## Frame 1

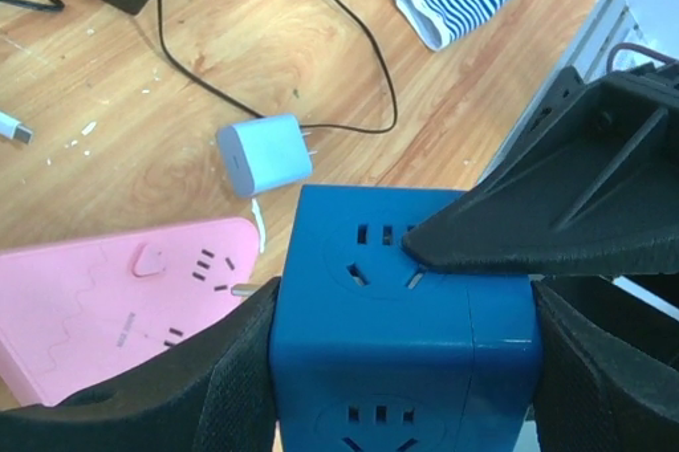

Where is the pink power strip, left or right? Left
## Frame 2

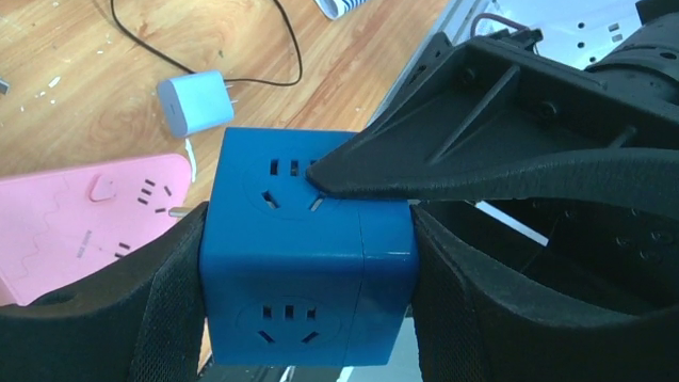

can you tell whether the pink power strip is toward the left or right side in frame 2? Left
